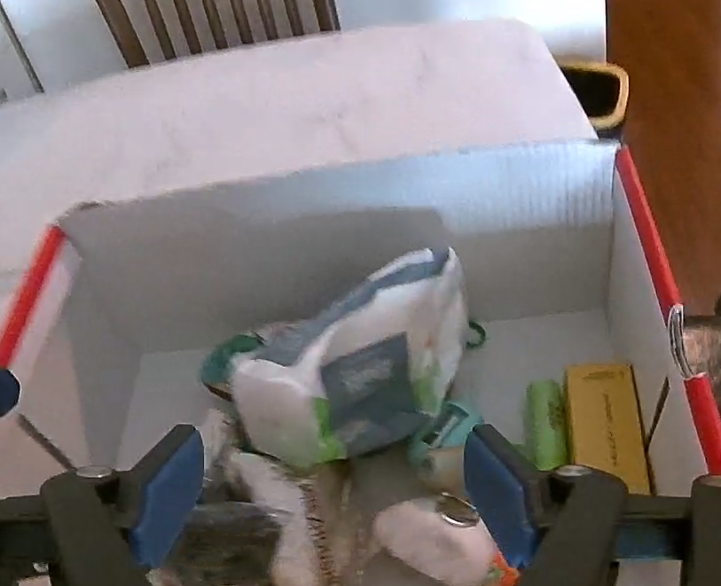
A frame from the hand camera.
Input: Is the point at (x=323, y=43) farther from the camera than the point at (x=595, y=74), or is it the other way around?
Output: the point at (x=595, y=74)
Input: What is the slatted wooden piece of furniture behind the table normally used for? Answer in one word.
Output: Sitting
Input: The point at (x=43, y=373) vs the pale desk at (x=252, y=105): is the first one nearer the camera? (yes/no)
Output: yes
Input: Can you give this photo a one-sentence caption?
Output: A gripper reaches over an open white box with red edges, filled with assorted packages.
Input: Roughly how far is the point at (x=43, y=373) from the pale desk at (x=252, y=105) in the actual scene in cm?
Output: 34.3 cm
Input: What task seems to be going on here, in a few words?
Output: Picking or placing items in a box
